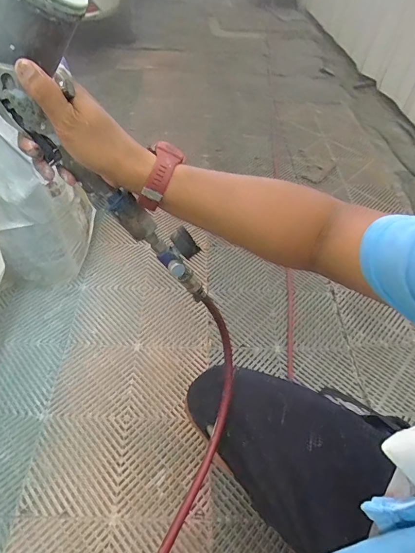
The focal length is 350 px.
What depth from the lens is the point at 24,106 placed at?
0.327 m

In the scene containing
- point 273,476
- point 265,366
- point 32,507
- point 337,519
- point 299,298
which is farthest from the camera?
point 299,298

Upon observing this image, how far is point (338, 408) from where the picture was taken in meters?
0.569

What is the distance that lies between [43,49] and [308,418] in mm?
576

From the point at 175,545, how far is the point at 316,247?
2.209ft

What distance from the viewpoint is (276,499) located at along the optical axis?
1.686 ft

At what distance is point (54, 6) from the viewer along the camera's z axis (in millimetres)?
293

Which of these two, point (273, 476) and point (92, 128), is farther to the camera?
point (273, 476)

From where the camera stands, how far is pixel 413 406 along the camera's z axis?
920 millimetres

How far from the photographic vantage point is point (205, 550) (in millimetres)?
713

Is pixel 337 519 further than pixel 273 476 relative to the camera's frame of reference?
No

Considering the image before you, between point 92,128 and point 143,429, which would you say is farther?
point 143,429

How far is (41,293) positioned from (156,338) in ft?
1.316

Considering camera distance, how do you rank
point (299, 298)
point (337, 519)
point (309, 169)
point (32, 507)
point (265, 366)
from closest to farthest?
point (337, 519) → point (32, 507) → point (265, 366) → point (299, 298) → point (309, 169)

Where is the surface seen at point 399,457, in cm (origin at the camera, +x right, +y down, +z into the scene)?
(14.4, 13.6, 27.4)

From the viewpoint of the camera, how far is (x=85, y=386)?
911 millimetres

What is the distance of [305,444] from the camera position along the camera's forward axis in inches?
20.60

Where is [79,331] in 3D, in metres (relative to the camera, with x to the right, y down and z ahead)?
(-0.374, 0.160, 1.016)

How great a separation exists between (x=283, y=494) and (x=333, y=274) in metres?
0.331

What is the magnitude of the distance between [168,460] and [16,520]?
0.323 meters

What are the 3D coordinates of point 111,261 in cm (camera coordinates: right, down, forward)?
(-32.9, -5.3, 117.6)

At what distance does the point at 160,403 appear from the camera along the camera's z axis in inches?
35.40

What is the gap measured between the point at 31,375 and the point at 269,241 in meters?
0.805
